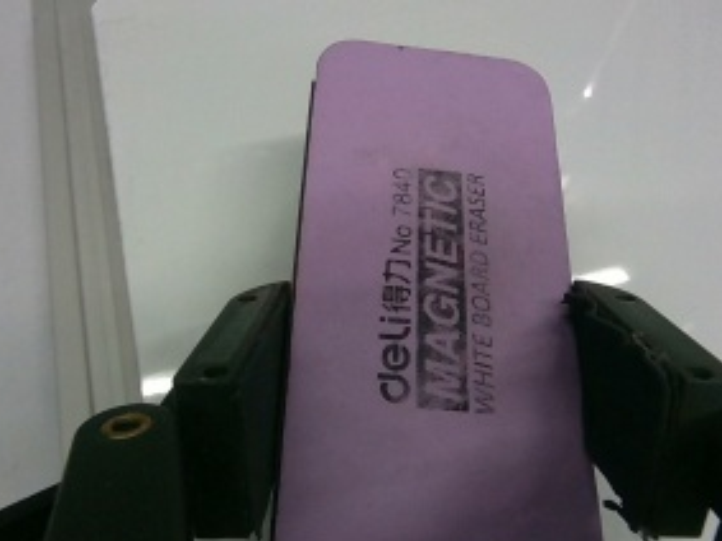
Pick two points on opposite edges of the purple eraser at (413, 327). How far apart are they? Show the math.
True span ≈ 4.4 cm
Endpoints: (294, 327), (570, 327)
Span in the image = 570 − 294 = 276 px
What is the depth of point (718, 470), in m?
0.067
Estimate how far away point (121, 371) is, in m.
0.127
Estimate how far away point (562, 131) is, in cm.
16.7
